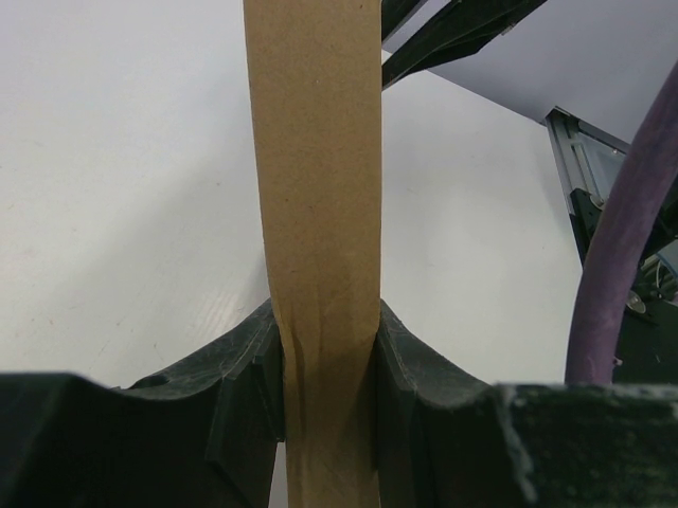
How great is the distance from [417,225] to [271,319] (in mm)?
303

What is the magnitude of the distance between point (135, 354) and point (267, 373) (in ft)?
0.593

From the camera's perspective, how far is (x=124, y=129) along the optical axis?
13.56 inches

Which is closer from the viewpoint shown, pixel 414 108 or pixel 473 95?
pixel 414 108

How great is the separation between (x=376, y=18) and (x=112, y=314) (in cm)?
23.7

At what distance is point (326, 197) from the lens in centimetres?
10.0

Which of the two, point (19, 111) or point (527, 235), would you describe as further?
point (527, 235)

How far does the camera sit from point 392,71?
207 mm

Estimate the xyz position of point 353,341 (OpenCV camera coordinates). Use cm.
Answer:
(0.3, 2.2, 11.2)

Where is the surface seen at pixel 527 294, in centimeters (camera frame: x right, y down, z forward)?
(17.6, 3.5, 39.6)

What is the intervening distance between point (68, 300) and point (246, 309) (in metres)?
0.106

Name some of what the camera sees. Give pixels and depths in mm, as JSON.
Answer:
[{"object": "cardboard", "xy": [315, 159], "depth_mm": 97}]

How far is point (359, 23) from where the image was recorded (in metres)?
0.088

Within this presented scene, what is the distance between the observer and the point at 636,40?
0.581 m

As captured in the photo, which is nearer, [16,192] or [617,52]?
[16,192]

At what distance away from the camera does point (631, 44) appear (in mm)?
585

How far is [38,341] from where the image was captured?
0.229m

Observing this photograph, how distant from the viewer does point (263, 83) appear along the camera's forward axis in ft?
0.302
